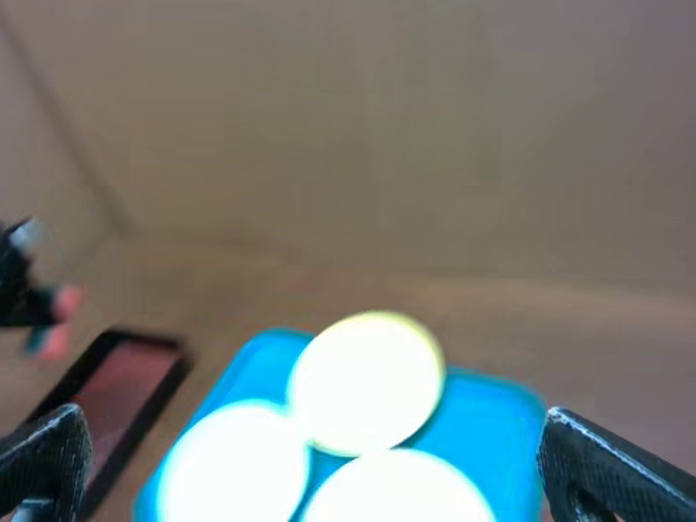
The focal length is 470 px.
Q: I'd like to know which is nearer the camera: the surface at (150,206) or the surface at (689,266).
[A] the surface at (689,266)
[B] the surface at (150,206)
A: [A]
Q: From where this photo was taken, how far away is the surface at (16,369)?
[A] 31 in
[B] 62 in
[C] 120 in
[D] 236 in
A: [A]
Q: Which is farther from the spot the photo was taken from, the surface at (406,52) or the surface at (150,403)?
[A] the surface at (406,52)
[B] the surface at (150,403)
A: [B]
Q: Please report the distance between the lens and the surface at (354,79).
[A] 23 in
[B] 49 in
[C] 11 in
A: [A]
Q: What's the distance from my viewpoint to the surface at (431,195)?
[A] 45 in
[B] 26 in
A: [B]
Q: Length of the straight line joining the surface at (406,52) and the surface at (150,403)?
[A] 22 in
[B] 11 in
A: [A]
